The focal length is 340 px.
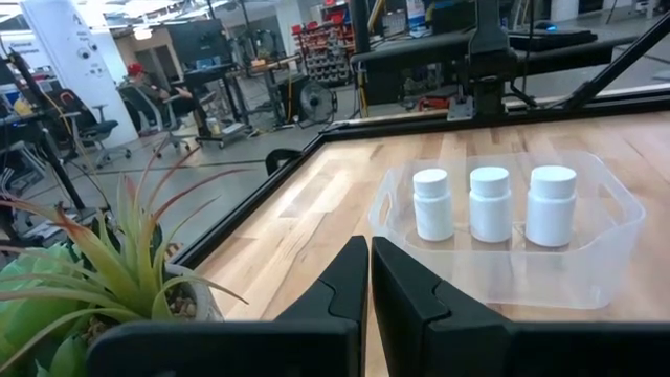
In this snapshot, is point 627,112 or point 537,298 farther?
point 627,112

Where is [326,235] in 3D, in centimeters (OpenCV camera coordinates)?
(-1.4, 5.2, 41.3)

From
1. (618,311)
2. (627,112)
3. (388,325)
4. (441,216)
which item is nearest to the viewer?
(388,325)

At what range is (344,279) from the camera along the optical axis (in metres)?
0.075

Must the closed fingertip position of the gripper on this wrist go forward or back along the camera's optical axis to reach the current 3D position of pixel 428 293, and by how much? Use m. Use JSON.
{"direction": "back", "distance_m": 0.041}

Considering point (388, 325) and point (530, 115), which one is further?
point (530, 115)

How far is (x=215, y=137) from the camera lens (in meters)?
3.680

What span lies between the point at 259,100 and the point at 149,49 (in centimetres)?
141.5

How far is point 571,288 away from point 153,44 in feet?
15.474

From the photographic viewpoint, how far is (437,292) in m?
0.069

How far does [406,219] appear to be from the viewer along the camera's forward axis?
37.9cm

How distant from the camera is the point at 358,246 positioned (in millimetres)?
97

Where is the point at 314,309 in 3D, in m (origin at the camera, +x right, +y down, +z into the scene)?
(-0.004, 0.021, 0.062)

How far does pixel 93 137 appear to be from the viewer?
3543mm

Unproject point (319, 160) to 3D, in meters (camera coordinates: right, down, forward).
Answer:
(-0.034, -0.058, 0.636)

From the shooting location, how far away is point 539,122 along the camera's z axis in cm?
62.4

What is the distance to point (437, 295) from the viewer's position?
67mm

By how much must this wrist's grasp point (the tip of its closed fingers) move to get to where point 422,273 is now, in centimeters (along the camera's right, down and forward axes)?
(0.9, 0.0, -3.2)

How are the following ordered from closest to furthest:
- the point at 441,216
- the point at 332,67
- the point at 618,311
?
the point at 618,311
the point at 441,216
the point at 332,67

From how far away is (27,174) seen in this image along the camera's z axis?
107.19 inches

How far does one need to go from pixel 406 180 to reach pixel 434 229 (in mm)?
79

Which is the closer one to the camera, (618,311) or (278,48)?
(618,311)

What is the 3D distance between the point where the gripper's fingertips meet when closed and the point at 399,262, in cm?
2.5

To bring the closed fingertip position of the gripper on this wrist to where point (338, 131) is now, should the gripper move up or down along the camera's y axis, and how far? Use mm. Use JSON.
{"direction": "up", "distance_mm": 155}

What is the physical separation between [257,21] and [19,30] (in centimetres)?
225.3

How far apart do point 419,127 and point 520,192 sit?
1.215ft

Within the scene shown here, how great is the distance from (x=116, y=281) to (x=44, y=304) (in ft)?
0.104
